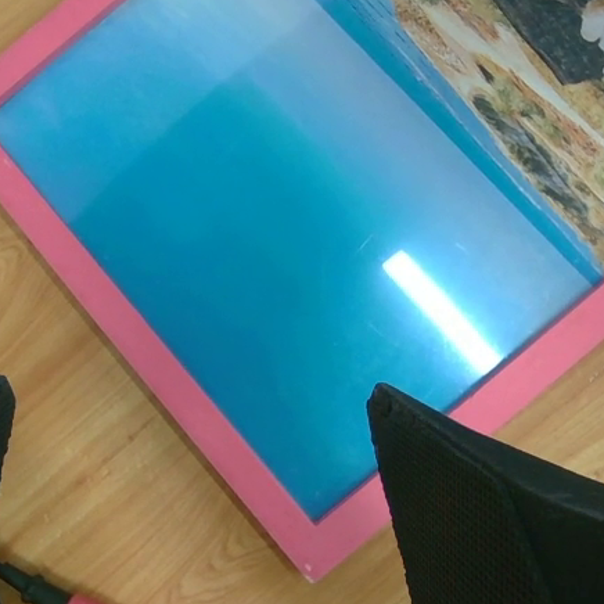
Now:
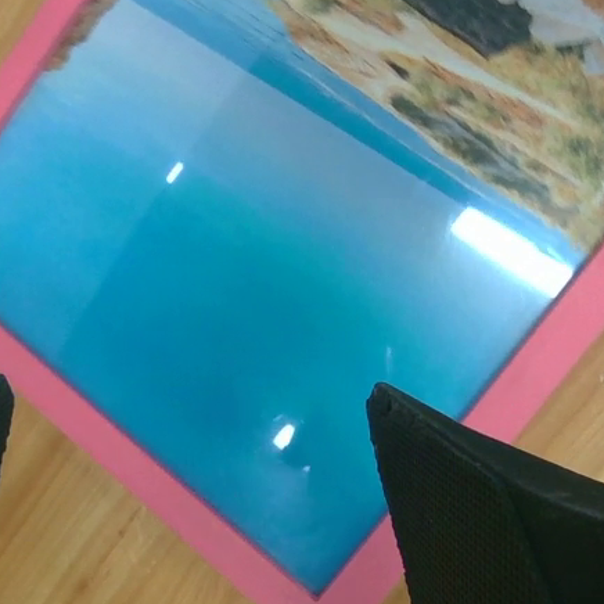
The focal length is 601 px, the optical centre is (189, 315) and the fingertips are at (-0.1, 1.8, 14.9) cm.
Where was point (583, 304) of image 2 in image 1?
[595, 312]
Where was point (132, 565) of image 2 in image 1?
[136, 469]
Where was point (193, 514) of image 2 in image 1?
[214, 429]
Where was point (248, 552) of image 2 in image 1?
[262, 472]
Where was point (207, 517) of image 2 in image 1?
[227, 434]
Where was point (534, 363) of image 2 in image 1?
[544, 353]
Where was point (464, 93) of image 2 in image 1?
[537, 109]
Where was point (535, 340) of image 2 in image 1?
[551, 334]
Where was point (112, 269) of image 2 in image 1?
[178, 183]
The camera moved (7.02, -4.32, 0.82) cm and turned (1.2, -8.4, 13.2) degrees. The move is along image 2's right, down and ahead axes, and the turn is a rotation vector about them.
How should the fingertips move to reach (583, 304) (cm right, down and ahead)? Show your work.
Same point in image 1: (595, 312)
Lens distortion: small
Without the rotation = (595, 312) rotated by (-1.2, 8.4, -13.2) degrees = (725, 210)
Shift in x = 725 - 583 = 142 px
Pixels from centre = 725 - 189 = 536 px
Depth = (focal length · move right - pixels from centre · move ahead) / shift = (601 · 7.02 - 536 · 0.82) / 142 = (4219.02 - 439.52) / 142 = 3779.5 / 142 = 26.6 cm
Right of the camera ≈ 17.7 cm
Down from the camera ≈ -0.5 cm
From the fingertips = (right, down, depth) - fingertips = (17.7, -0.5, 26.6) - (-0.1, 1.8, 14.9) = (17.8, -2.3, 11.7) cm
Would the fingertips close on that exact spot? no
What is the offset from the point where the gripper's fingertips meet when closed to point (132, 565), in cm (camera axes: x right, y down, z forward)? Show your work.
Same point in image 1: (136, 469)
Lens distortion: small
Without the rotation = (136, 469) rotated by (-1.2, 8.4, -13.2) degrees = (262, 481)
Shift in x = 262 - 132 = 130 px
Pixels from centre = 262 - 189 = 73 px
Depth = (focal length · move right - pixels from centre · move ahead) / shift = (601 · 7.02 - 73 · 0.82) / 130 = (4219.02 - 59.86) / 130 = 4159.16 / 130 = 32.0 cm
Right of the camera = (x - centre x) · depth / focal length = (132 - 189) · 32.0 / 601 = -3.0 cm
Down from the camera = (y - centre y) · depth / focal length = (565 - 315) · 32.0 / 601 = 13.3 cm
From the fingertips = (right, down, depth) - fingertips = (-3.0, 13.3, 32.0) - (-0.1, 1.8, 14.9) = (-2.9, 11.5, 17.1) cm
Would the fingertips close on that exact spot? no
